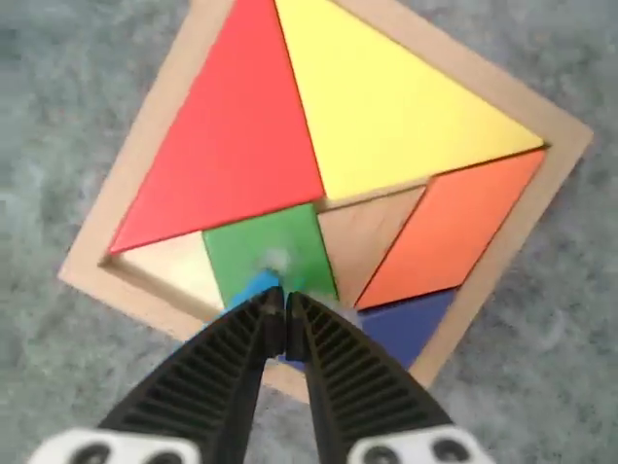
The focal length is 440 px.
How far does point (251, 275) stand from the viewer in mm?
139

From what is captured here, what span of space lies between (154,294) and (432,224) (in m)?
0.090

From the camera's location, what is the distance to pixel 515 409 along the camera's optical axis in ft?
0.509

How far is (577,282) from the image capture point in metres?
0.148

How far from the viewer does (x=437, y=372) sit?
5.84 inches

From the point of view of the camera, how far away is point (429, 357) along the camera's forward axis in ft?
0.483

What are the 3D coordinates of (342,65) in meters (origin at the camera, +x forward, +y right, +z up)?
(0.129, 0.010, 0.049)

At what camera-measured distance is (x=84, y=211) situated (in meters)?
0.143

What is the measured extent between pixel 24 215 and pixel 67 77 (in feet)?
0.151

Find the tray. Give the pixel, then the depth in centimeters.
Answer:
(146, 144), 13.2 centimeters

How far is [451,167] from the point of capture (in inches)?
5.28

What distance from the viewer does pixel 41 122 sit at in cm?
13.8

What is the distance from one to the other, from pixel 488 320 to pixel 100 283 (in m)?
0.128

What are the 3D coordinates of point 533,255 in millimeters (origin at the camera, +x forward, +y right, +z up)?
(147, 76, -8)
